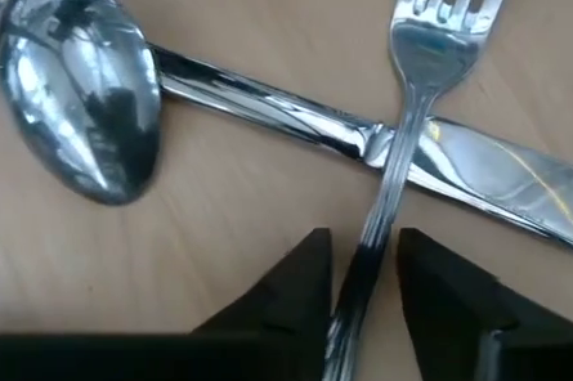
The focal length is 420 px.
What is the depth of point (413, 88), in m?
0.102
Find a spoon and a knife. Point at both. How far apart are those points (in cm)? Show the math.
Spoon: pixel (80, 88), depth ~ 10.3 cm
Knife: pixel (459, 171), depth ~ 10.1 cm
Difference across the image ~ 9.6 cm
Depth difference = 10.3 - 10.1 = 0.2 cm
Distance = sqrt(difference across the image**2 + depth difference**2) = sqrt(9.6**2 + 0.2**2) = 9.6 cm
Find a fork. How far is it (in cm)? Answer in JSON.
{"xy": [413, 99], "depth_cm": 10.2}
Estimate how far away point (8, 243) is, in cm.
10.6
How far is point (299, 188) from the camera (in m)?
0.104
